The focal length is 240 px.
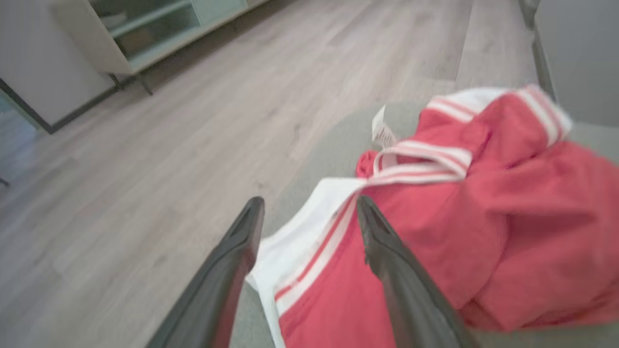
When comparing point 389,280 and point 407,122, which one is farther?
point 407,122

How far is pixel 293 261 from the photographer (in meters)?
0.174

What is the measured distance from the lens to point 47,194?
90.8 cm

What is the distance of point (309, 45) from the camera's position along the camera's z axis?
1421mm

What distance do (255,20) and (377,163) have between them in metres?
2.314

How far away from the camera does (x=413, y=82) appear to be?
990 millimetres

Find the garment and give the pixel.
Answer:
(483, 217)

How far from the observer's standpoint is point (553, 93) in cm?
63.7

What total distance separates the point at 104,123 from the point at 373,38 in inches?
61.11

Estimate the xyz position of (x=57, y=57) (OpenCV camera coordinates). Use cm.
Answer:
(-133.3, -66.9, 116.5)

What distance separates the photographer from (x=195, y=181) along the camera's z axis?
2.703 feet

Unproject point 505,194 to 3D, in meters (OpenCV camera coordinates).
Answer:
(0.099, 0.005, 0.116)

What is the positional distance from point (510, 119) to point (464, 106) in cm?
4.0

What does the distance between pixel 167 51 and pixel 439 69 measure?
1.443 metres

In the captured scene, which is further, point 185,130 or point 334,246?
point 185,130

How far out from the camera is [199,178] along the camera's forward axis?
83.4cm

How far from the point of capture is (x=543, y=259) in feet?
0.318

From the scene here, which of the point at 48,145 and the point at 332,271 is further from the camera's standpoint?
the point at 48,145
